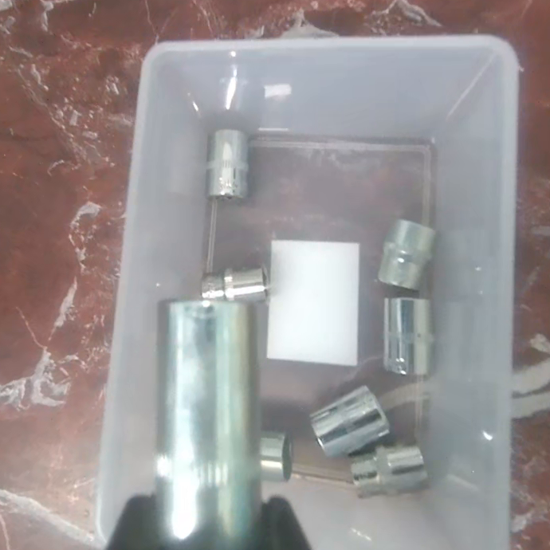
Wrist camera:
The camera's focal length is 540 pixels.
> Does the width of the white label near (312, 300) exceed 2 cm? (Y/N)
Y
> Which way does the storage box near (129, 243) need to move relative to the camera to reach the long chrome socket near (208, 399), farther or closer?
closer
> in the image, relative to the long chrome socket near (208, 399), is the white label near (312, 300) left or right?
right
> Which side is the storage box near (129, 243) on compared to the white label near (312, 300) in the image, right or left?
left
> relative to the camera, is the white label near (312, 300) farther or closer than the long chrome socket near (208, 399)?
farther
